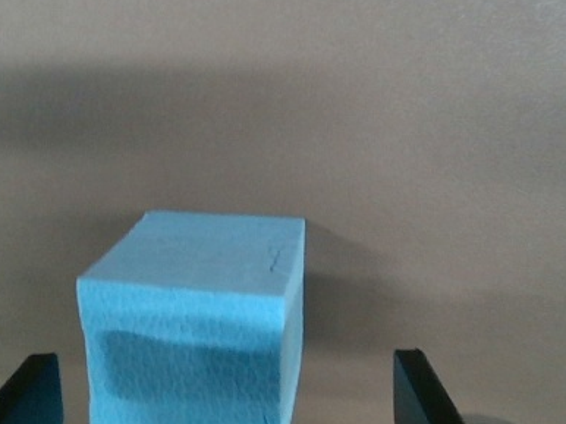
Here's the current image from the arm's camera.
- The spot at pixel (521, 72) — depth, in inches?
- 7 in
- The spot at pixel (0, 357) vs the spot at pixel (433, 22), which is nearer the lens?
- the spot at pixel (433, 22)
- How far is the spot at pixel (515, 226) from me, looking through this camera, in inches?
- 8 in
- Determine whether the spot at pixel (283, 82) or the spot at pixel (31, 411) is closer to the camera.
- the spot at pixel (31, 411)
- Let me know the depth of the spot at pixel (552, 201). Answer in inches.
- 8 in
